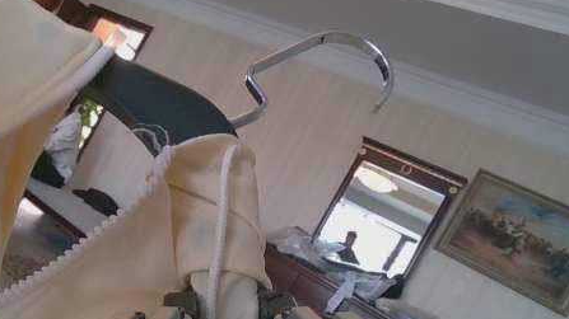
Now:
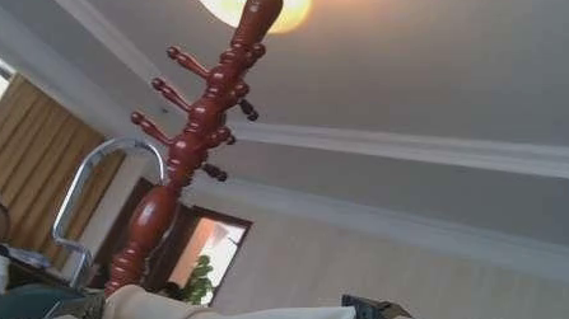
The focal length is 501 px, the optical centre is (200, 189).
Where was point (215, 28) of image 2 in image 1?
out of view
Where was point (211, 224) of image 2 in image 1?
[110, 26]
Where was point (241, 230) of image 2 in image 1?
[140, 36]
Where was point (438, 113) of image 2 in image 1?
out of view
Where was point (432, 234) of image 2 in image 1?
[325, 53]
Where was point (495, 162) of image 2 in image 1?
out of view
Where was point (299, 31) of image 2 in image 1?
out of view
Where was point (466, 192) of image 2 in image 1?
[364, 13]
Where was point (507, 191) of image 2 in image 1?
[400, 15]
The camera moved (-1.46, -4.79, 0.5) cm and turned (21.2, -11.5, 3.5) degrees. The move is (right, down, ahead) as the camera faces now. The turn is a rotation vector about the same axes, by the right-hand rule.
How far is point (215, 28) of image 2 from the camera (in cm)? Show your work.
In image 1: out of view, so can't triangulate
Depth by eye ≈ 311.2 cm
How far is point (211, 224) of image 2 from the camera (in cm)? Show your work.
In image 1: (110, 26)
Lens distortion: small
Without the rotation = (110, 26) rotated by (-21.2, 11.5, -3.5) degrees = (211, 221)
Shift in y = 221 - 224 = -3 px, too small to triangulate
Depth by eye ≈ 554.8 cm
